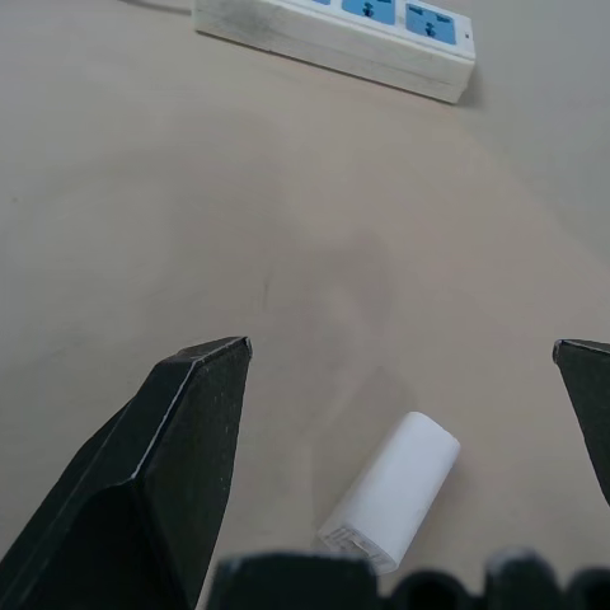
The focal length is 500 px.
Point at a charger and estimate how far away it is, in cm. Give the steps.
Location: (394, 491)
Endpoints: (361, 475), (427, 511)
Span in pixels = √((427 - 361)² + (511 - 475)²) = 75 px
Real span ≈ 2.6 cm
Depth = focal length × real span / span in pixels = 500 × 2.6 / 75 = 17.3 cm
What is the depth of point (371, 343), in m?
0.224
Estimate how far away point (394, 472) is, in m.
0.176
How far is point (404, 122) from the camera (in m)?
0.320
